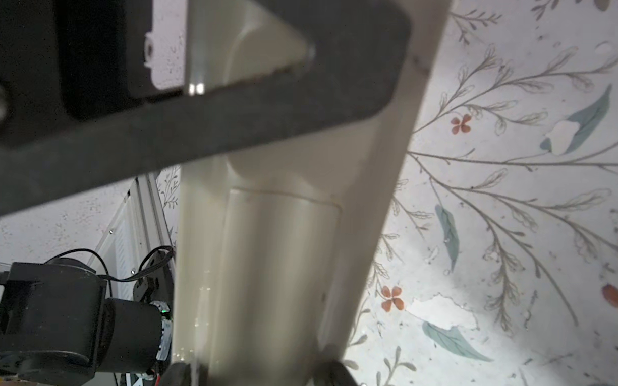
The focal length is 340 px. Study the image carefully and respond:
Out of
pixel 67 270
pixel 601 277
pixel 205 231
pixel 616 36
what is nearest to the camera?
pixel 205 231

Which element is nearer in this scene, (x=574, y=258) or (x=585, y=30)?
(x=574, y=258)

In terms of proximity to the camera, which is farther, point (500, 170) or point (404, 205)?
point (404, 205)

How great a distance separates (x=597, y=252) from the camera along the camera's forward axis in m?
0.161

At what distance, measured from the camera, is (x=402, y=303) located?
0.663 feet

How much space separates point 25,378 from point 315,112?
1.014ft

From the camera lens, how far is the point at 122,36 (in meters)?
0.078

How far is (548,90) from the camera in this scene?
0.192m

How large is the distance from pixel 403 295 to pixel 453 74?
0.432ft

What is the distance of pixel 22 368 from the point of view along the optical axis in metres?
0.220

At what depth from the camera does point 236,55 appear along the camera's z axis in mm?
61

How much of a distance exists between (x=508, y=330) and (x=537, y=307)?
0.015 m

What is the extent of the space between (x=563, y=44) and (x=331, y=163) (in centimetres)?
18.9

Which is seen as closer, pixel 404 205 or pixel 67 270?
pixel 404 205

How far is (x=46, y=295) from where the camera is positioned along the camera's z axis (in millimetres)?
237

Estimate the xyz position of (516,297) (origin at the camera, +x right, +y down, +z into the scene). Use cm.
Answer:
(9.2, 4.4, 17.2)

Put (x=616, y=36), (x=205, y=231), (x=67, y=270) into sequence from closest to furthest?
1. (x=205, y=231)
2. (x=616, y=36)
3. (x=67, y=270)

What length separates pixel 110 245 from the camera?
0.536 m

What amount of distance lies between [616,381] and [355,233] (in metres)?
0.135

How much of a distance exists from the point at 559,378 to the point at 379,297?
0.083 m

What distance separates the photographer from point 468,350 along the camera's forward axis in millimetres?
176

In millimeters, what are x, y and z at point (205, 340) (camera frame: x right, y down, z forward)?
(-27, 36, 84)

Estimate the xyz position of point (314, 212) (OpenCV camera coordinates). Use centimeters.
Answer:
(0.0, 0.4, 7.1)
